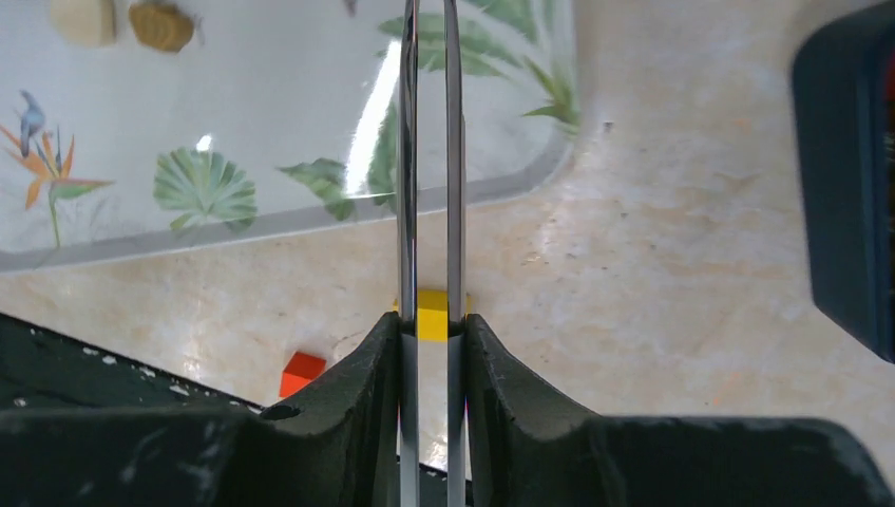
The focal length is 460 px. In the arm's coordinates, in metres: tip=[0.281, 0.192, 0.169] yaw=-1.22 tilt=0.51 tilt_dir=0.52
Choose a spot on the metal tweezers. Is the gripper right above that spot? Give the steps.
Metal tweezers: pixel (408, 322)
Going straight down, the gripper lands at: (461, 204)
Error right in the image ≈ -0.006 m
Error up in the image ≈ 0.007 m (measured parallel to the ground, though from here the point appears below the landing spot)
Image right, in the arm's axes = (cos(yaw), sin(yaw)) = (cos(-1.22), sin(-1.22)) = (0.344, -0.939)
Image up, in the arm's axes = (-sin(yaw), cos(yaw)) = (0.939, 0.344)
Move = error right * image right + error up * image up = -0.006 * (0.344, -0.939) + 0.007 * (0.939, 0.344) = (0.005, 0.008) m
Target = tip + move = (0.281, 0.192) + (0.005, 0.008) = (0.286, 0.200) m
Distance to move = sqrt(0.005^2 + 0.008^2) = 0.009 m
Lined up (within 0.02 m)? 0.009 < 0.02, so yes
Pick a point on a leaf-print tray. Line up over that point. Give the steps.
Leaf-print tray: pixel (215, 143)
Going straight down, the gripper lands at: (461, 204)
Error right in the image ≈ -0.153 m
Error up in the image ≈ 0.035 m
Image right, in the arm's axes = (cos(yaw), sin(yaw)) = (cos(-1.22), sin(-1.22)) = (0.344, -0.939)
Image up, in the arm's axes = (-sin(yaw), cos(yaw)) = (0.939, 0.344)
Move = error right * image right + error up * image up = -0.153 * (0.344, -0.939) + 0.035 * (0.939, 0.344) = (-0.020, 0.156) m
Target = tip + move = (0.281, 0.192) + (-0.020, 0.156) = (0.261, 0.348) m
Distance to move = sqrt((-0.020)^2 + 0.156^2) = 0.157 m
Lined up already (within 0.02 m)? 0.157 >= 0.02, so no
